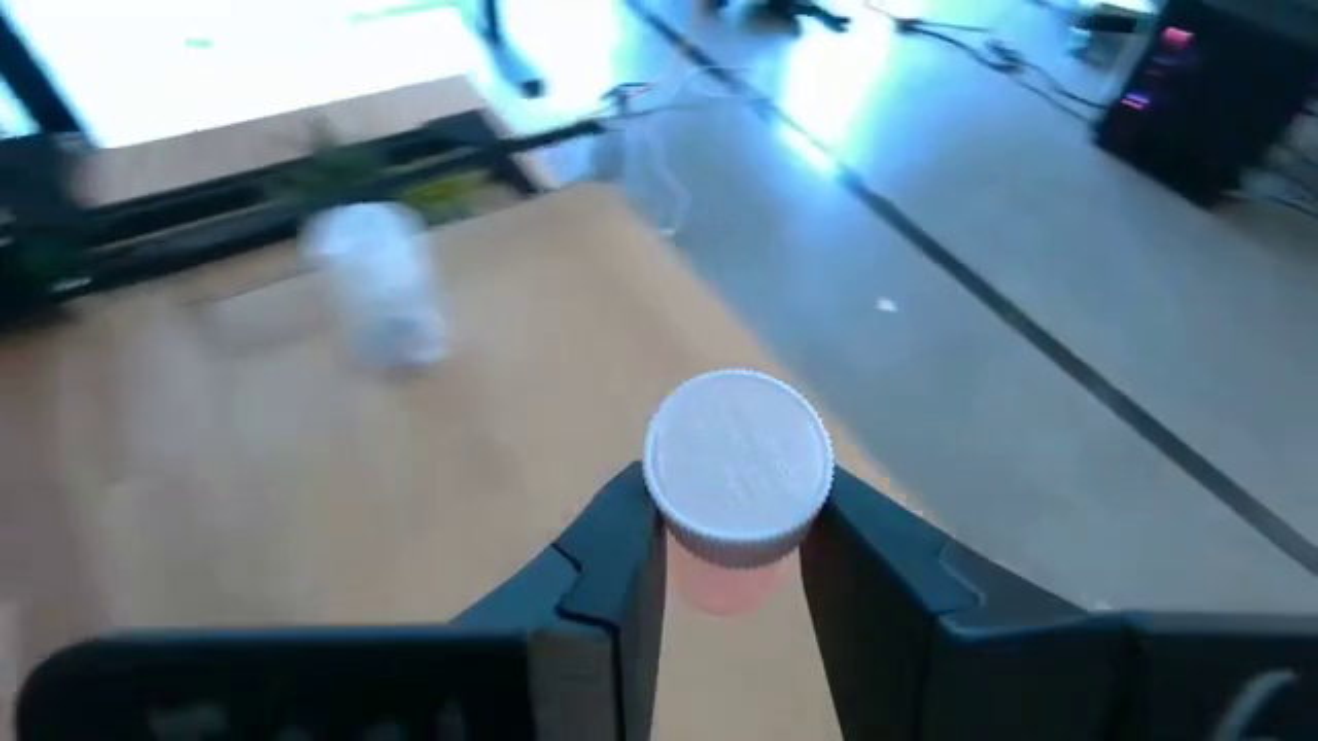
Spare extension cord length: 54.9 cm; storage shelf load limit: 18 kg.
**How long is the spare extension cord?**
54.9 cm

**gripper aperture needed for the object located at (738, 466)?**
About 0.025m

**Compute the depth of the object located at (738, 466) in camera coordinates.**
About 0.089m

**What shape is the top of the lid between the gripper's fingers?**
Round

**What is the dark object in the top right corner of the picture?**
It is a black box-shaped object with small pink and purple lights, standing on the floor.

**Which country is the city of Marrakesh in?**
Morocco

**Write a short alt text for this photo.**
A black gripper holds a small container above a wooden surface, with a grey floor and cables in the background.

